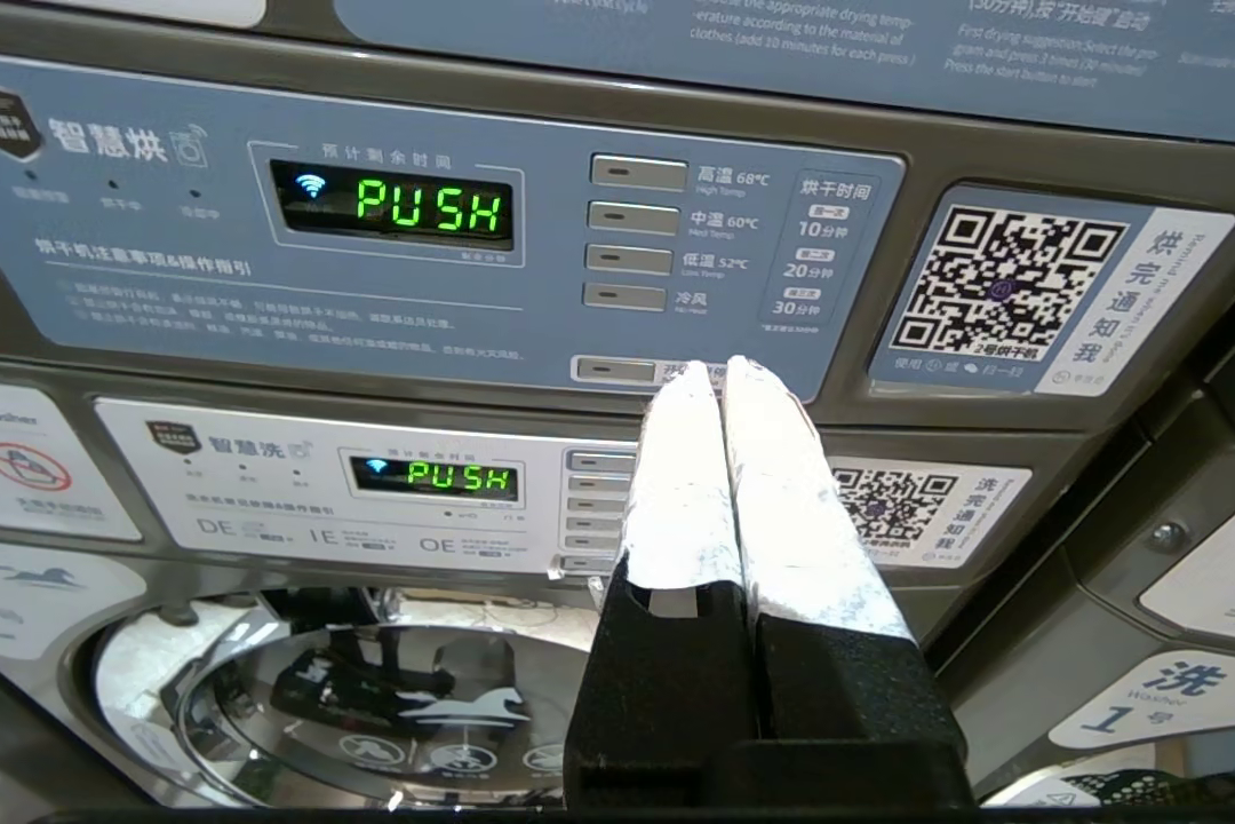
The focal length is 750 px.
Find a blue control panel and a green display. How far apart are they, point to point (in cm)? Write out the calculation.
Blue control panel: pixel (150, 276), depth ≈ 23.4 cm
Green display: pixel (432, 206), depth ≈ 21.7 cm
Offset in the image plane ≈ 9.7 cm
Depth offset = 23.4 − 21.7 = 1.7 cm
Distance = √(offset in the image plane² + depth offset²) = √(9.7² + 1.7²) = 9.8 cm
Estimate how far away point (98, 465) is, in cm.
31.2
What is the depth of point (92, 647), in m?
0.461
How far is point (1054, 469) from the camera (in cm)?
33.8
